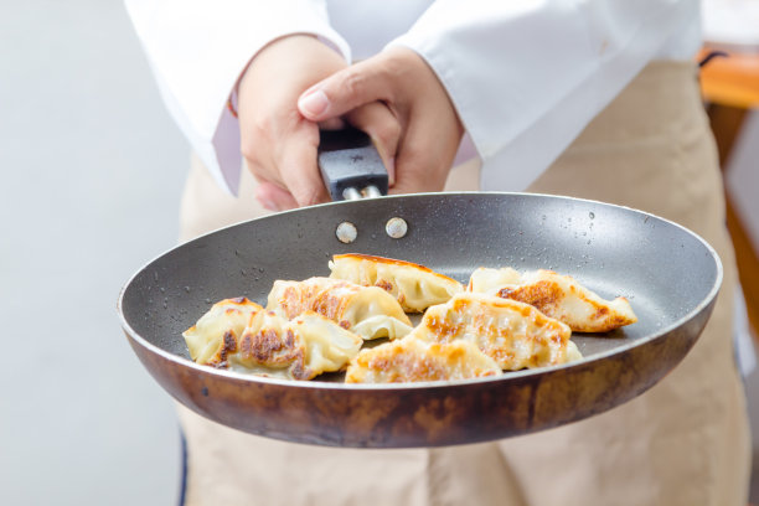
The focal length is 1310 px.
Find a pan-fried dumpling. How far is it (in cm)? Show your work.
Pixel: (556, 298)
Opposite edges: (473, 273), (635, 321)
Apparent size = sqrt((635 - 473)^2 + (321 - 273)^2) = 169 px
True size ≈ 6.9 cm
Depth = focal length * true size / apparent size = 1310 * 6.9 / 169 = 53.5 cm
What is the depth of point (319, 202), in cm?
58.8
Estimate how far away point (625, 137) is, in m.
0.760
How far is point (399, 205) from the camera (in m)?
0.586
